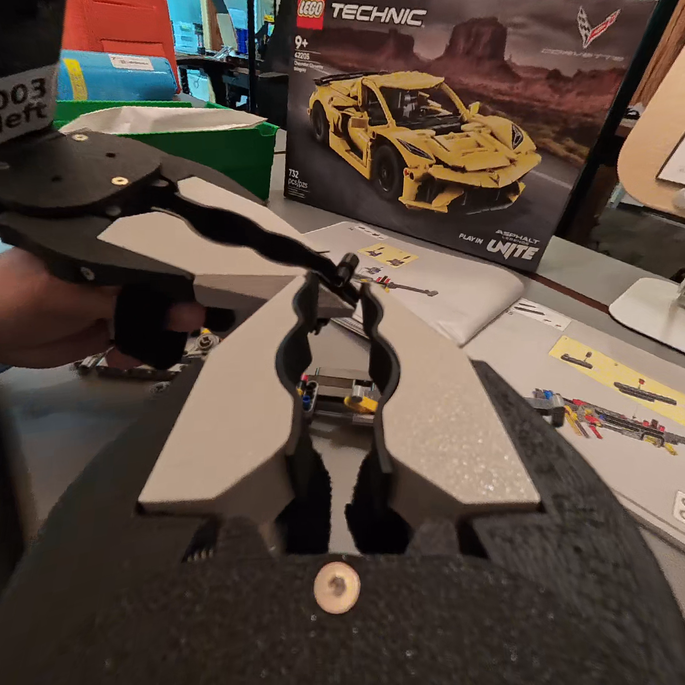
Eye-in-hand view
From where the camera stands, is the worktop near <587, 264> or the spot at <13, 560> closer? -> the spot at <13, 560>
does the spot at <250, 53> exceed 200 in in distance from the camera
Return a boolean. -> false
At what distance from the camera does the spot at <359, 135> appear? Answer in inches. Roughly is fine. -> 19 in
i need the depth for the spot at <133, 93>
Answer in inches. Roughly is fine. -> 40 in
